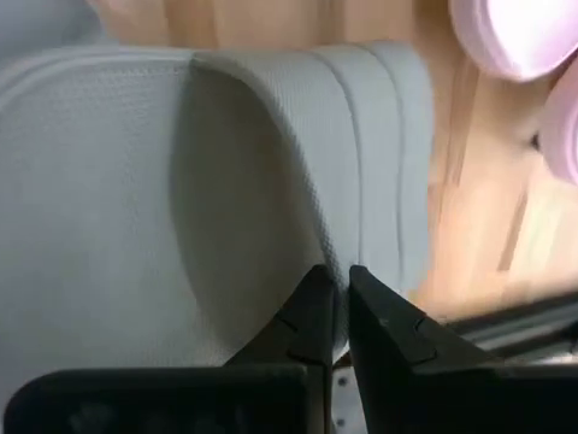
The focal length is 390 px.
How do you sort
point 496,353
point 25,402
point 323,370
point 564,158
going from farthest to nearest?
point 496,353 → point 564,158 → point 323,370 → point 25,402

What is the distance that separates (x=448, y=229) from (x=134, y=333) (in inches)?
10.53

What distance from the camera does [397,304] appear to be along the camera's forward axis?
7.9 cm

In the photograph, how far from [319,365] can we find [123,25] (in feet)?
0.67

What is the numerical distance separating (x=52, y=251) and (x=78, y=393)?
87 mm

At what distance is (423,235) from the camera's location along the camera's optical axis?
0.13 meters

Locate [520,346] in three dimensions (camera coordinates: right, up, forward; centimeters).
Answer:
(24.6, -13.7, 40.0)

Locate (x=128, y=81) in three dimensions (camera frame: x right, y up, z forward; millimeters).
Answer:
(-42, 36, 106)

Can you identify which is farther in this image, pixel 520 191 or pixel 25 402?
pixel 520 191

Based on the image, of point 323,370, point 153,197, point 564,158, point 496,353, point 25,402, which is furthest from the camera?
point 496,353

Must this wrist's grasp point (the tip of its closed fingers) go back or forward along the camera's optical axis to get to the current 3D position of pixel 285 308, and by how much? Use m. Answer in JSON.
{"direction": "back", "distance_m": 0.029}

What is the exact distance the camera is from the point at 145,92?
10.8cm

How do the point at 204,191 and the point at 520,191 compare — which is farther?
the point at 520,191

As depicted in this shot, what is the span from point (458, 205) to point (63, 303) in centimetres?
28.2

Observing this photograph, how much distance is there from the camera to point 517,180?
31.4 centimetres

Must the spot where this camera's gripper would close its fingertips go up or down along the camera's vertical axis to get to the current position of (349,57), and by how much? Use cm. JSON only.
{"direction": "up", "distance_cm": 6.1}

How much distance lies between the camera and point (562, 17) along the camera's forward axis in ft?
0.58

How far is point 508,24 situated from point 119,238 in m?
0.19

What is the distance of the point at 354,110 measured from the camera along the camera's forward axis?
0.10 metres

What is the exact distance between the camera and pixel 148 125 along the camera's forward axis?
0.11 metres

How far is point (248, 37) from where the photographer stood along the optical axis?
21.8 cm

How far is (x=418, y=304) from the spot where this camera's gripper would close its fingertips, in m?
0.27

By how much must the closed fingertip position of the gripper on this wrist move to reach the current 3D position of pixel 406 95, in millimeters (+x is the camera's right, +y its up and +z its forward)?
(18, 53, 4)

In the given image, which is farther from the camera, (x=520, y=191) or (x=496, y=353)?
(x=496, y=353)

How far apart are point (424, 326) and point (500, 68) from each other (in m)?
0.17

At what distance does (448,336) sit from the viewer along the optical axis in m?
0.07

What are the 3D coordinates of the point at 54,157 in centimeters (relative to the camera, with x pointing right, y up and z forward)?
(-6.1, 1.6, 10.5)
